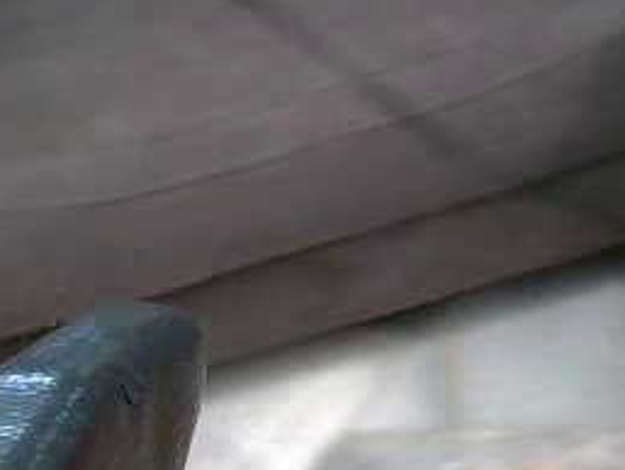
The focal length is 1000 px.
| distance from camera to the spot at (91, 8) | 84.6 centimeters |
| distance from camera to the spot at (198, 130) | 80.6 centimeters |
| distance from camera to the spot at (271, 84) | 80.3 centimeters |
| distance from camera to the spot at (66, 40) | 83.5 centimeters |
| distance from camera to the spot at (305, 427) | 97.3 centimeters |
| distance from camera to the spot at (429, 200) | 85.2 centimeters |
